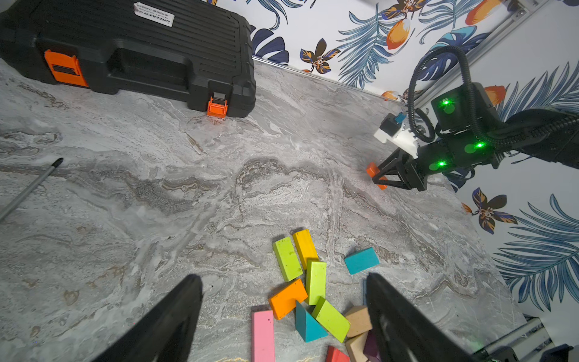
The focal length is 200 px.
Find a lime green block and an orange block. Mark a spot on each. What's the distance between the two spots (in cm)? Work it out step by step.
Lime green block: pixel (326, 314), depth ≈ 31.6 cm
Orange block: pixel (282, 302), depth ≈ 30.7 cm
Gap in the image plane ≈ 7.3 cm
Depth gap = 31.6 - 30.7 = 0.9 cm
Distance = √(gap in the image plane² + depth gap²) = √(7.3² + 0.9²) = 7.4 cm
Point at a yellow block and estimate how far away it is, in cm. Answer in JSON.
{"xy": [302, 238], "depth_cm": 36.9}
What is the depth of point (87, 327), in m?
0.228
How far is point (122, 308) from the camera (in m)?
0.246
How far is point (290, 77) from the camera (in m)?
0.607
